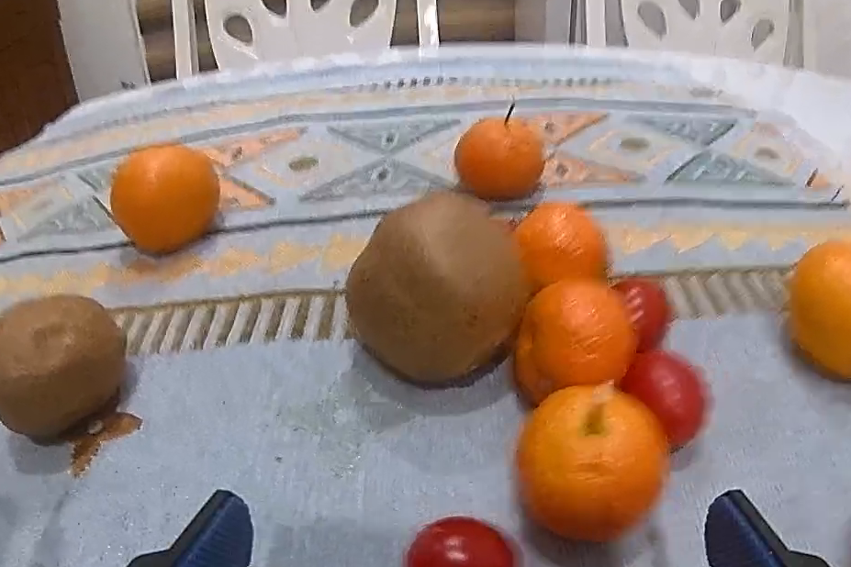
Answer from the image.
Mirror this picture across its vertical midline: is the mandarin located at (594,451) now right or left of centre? Left.
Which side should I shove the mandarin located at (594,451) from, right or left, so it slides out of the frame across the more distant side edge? Right.
